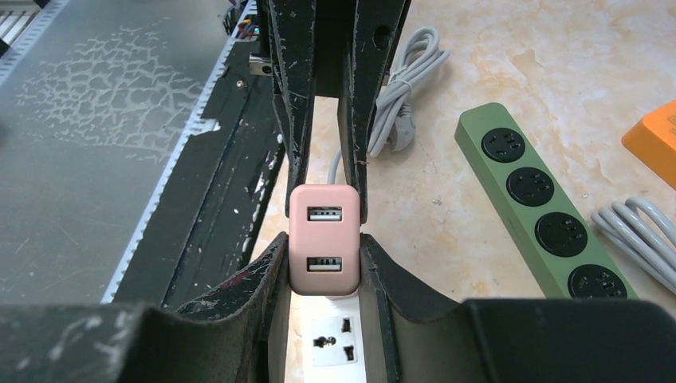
If I drag the white power strip seen at column 329, row 315 straight toward the green power strip seen at column 573, row 269, which way does it move in the image, right or left?
A. left B. right
Answer: B
Suppose someone at the camera is told the green power strip seen at column 573, row 269 is rightward of the white power strip seen at column 329, row 315. Were they told the truth?
A. yes B. no
Answer: A
